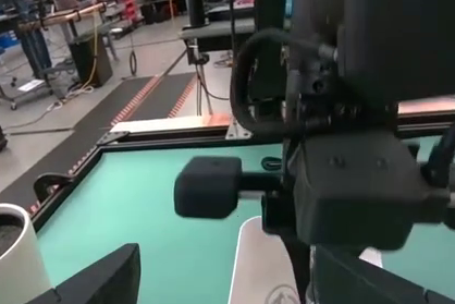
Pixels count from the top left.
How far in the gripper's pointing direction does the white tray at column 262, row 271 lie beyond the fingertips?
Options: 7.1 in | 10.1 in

10.1 in

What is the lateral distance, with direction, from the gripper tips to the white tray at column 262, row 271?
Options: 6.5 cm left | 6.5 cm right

6.5 cm right

